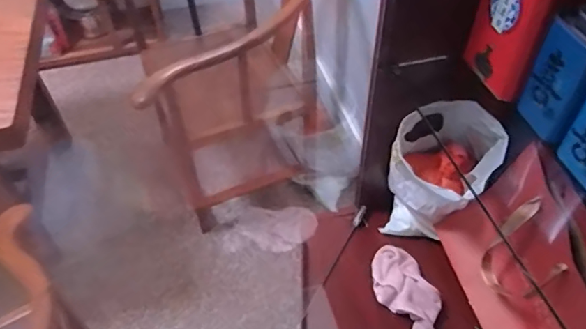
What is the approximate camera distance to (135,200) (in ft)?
5.53

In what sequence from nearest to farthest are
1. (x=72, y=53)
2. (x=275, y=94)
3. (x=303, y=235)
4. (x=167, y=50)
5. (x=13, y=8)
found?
(x=303, y=235)
(x=13, y=8)
(x=275, y=94)
(x=167, y=50)
(x=72, y=53)

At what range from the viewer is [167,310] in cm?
143.9

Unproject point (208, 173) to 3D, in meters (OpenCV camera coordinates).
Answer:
(-0.308, 0.035, 1.798)

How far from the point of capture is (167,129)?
5.793ft

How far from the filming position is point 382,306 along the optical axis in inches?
32.44

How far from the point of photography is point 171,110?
1761 millimetres

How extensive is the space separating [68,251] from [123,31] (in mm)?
1084

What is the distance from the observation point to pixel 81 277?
155.2 centimetres

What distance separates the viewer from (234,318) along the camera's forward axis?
4.576 feet

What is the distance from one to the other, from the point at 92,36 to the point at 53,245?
40.23 inches

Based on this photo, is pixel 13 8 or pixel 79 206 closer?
pixel 13 8

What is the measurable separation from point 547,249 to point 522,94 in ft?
0.75

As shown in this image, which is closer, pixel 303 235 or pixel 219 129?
pixel 303 235

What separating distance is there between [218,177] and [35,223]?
637mm

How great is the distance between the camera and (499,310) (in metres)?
0.76

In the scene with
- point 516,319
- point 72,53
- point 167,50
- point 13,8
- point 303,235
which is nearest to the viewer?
point 516,319

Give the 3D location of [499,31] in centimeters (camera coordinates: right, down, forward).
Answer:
(26.3, -17.0, 61.9)

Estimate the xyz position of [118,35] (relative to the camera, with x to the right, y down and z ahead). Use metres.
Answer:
(-0.795, -0.589, 2.232)

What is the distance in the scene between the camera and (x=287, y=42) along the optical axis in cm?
152.0

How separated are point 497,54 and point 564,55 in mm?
105

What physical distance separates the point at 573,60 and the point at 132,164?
1509 millimetres

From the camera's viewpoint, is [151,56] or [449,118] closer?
[449,118]
